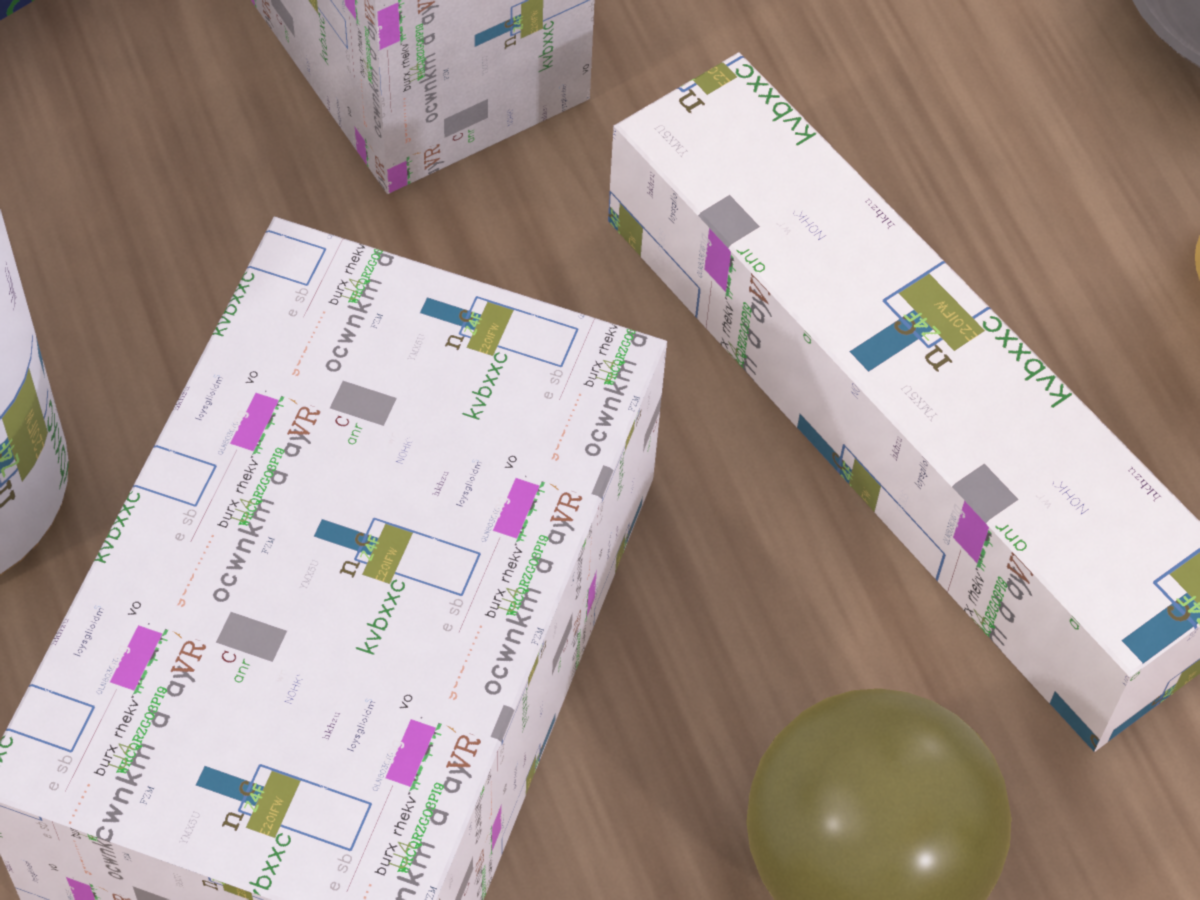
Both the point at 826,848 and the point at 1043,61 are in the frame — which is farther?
the point at 1043,61

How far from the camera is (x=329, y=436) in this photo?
22.32 inches

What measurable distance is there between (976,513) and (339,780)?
160mm

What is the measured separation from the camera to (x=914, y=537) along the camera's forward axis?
2.043 ft

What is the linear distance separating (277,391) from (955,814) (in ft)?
0.566

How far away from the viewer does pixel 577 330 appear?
0.583m

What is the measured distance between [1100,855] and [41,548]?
0.847ft

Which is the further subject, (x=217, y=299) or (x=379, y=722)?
(x=217, y=299)

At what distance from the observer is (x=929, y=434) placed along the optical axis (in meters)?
0.598

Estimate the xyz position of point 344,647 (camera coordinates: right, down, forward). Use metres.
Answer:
(-0.053, 0.041, 0.541)

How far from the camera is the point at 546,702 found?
1.898 feet

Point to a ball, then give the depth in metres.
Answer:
(878, 804), 0.536 metres

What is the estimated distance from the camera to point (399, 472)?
563mm

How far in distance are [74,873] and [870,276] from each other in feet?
0.754

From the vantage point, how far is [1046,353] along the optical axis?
2.165 ft

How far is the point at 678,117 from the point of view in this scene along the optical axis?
2.106 ft

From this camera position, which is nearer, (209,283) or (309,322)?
(309,322)

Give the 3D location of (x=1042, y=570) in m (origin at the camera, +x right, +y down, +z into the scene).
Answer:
(0.099, 0.027, 0.581)
